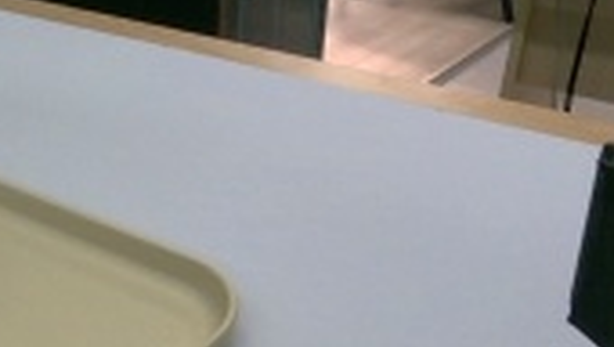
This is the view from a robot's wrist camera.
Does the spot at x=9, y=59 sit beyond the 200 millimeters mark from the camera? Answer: yes
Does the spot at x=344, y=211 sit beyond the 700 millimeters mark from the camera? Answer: no
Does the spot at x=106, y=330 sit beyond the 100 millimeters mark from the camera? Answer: yes
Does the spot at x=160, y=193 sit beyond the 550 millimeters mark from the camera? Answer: no
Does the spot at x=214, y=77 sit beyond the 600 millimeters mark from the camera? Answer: no
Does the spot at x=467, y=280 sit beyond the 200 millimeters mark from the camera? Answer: yes
